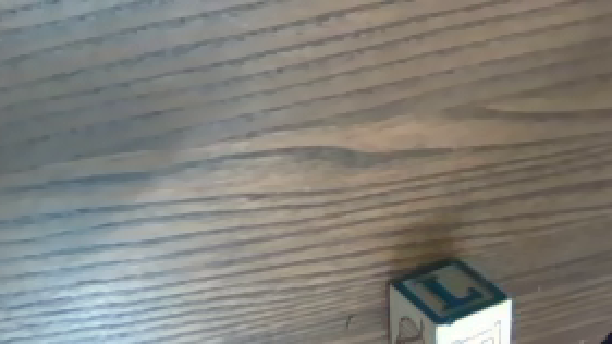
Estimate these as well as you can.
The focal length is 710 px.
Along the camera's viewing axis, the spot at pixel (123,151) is 7.8 inches out.
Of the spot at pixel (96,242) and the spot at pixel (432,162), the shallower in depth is the spot at pixel (96,242).
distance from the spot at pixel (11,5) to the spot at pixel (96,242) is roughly 2.9 inches
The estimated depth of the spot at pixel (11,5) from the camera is 6.6 inches.
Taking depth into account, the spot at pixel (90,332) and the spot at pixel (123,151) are 2.3 inches apart.
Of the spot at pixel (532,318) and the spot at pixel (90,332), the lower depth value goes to the spot at pixel (90,332).
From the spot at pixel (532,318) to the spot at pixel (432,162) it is 3.9 inches.
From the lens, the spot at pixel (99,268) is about 8.2 inches away.
